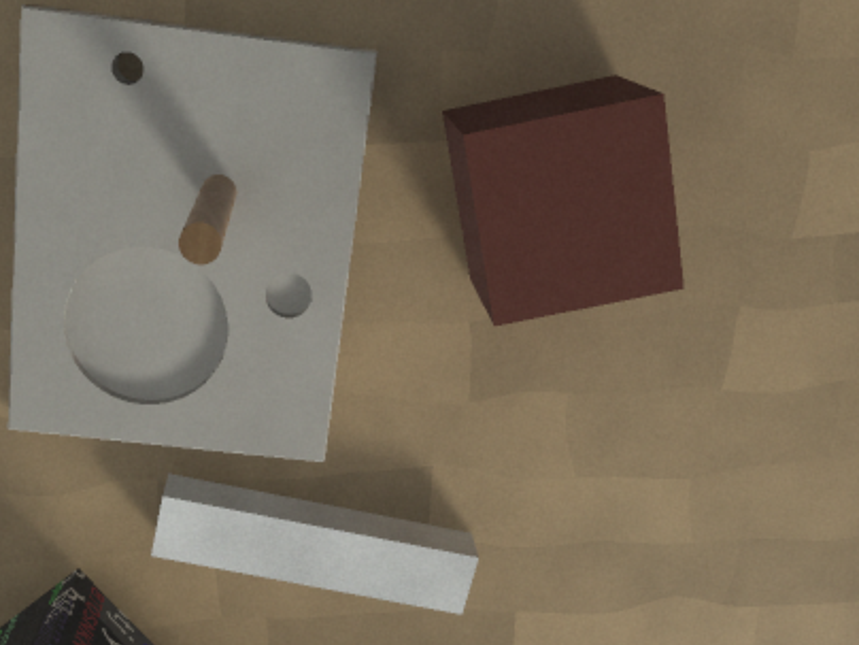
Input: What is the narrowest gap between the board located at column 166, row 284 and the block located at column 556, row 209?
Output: 0.017 m
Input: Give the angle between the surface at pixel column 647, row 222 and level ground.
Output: 0°
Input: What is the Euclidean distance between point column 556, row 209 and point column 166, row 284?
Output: 0.095 m
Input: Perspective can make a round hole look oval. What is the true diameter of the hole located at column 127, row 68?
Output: 0.007 m
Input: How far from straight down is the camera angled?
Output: 17°
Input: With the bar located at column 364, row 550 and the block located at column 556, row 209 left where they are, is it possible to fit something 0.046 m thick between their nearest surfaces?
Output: yes
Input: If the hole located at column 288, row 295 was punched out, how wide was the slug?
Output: 0.011 m
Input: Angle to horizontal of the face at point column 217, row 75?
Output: 0°
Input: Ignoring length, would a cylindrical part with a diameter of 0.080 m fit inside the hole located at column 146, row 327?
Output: no
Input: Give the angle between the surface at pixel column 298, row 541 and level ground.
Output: 0°
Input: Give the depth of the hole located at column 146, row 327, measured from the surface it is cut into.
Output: 0.003 m
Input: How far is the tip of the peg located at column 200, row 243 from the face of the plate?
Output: 0.054 m
